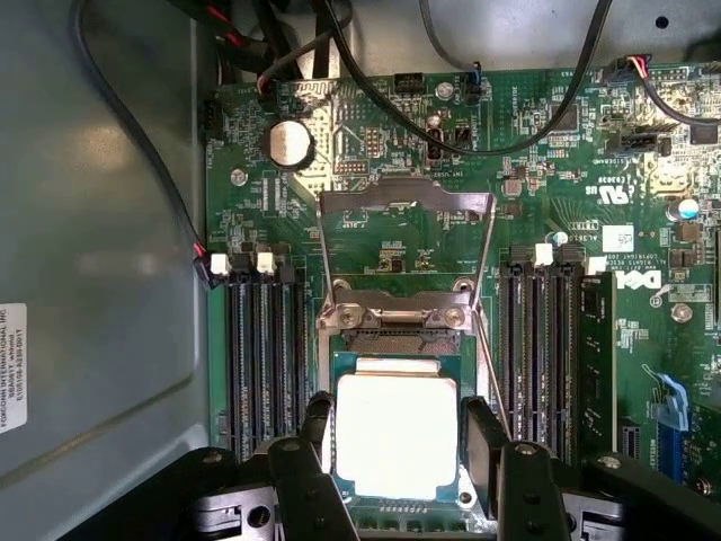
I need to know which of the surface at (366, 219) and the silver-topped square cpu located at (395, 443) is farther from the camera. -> the surface at (366, 219)
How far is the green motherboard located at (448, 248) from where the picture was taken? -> 19.8 cm
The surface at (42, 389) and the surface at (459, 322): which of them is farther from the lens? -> the surface at (459, 322)
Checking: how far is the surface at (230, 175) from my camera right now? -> 20.6 cm
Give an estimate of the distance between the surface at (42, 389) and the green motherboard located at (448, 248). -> 15.4 cm
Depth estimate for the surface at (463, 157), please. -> 19.7 cm
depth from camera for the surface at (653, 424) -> 19.2 cm
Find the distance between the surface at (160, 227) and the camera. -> 17.1 cm
